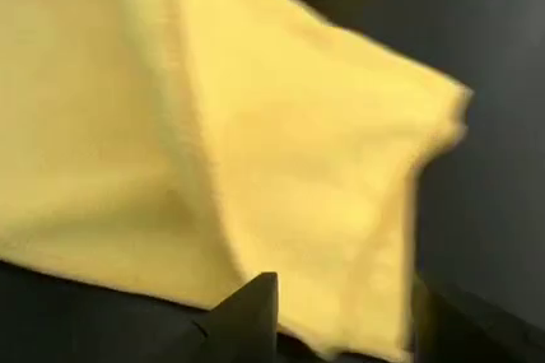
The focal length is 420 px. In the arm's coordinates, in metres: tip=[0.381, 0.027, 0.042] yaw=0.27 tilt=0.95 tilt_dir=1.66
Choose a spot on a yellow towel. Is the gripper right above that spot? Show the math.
Yellow towel: pixel (192, 185)
Where the gripper would land: (299, 338)
Offset right in the image ≈ -0.045 m
Offset up in the image ≈ 0.047 m
Image right, in the arm's axes = (cos(yaw), sin(yaw)) = (cos(0.27), sin(0.27)) = (0.964, 0.267)
Image up, in the arm's axes = (-sin(yaw), cos(yaw)) = (-0.267, 0.964)
Move = offset right × image right + offset up × image up = -0.045 × (0.964, 0.267) + 0.047 × (-0.267, 0.964) = (-0.056, 0.033) m
Target = tip + move = (0.381, 0.027) + (-0.056, 0.033) = (0.325, 0.060) m
Distance to move = √((-0.056)² + 0.033²) = 0.065 m
Lined up (within 0.02 m)? 0.065 ≥ 0.02, so no
